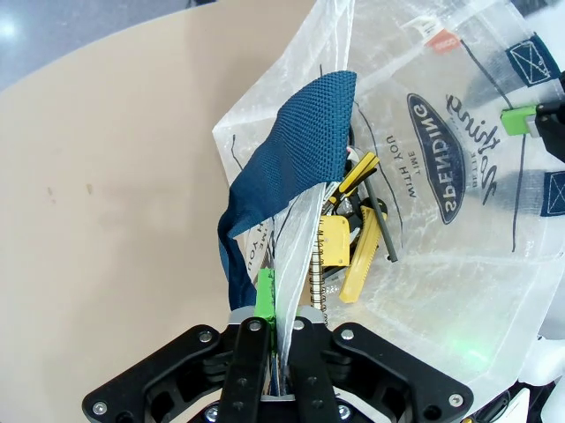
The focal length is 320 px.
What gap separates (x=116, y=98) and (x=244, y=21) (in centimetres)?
21.8

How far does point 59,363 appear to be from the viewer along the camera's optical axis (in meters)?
0.330

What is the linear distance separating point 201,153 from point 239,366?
1.122 ft

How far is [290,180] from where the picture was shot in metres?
0.117

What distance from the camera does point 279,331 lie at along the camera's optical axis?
0.114 meters

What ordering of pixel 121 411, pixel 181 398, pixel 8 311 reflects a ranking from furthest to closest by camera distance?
pixel 8 311 > pixel 181 398 > pixel 121 411

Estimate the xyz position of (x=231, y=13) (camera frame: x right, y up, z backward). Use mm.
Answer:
(-65, 305, -407)

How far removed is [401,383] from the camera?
0.271ft

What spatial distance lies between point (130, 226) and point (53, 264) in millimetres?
119

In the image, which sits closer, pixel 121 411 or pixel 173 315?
pixel 121 411

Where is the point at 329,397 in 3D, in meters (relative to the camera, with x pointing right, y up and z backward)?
(0.014, -0.047, -0.074)

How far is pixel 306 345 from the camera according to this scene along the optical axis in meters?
0.101

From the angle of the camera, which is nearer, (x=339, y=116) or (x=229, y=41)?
(x=339, y=116)

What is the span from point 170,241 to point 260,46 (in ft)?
0.989

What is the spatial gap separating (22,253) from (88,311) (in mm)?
120

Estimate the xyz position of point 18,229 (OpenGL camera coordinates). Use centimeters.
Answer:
(-33.4, -1.5, -32.3)

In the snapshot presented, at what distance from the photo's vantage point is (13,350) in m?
0.307

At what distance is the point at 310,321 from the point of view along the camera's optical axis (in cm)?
11.7

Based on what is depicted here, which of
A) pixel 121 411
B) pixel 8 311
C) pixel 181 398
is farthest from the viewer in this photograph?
pixel 8 311

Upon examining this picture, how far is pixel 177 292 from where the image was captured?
0.382 m

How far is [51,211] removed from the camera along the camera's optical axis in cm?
33.9

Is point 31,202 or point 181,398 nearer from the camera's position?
point 181,398

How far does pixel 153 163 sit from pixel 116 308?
0.622 ft
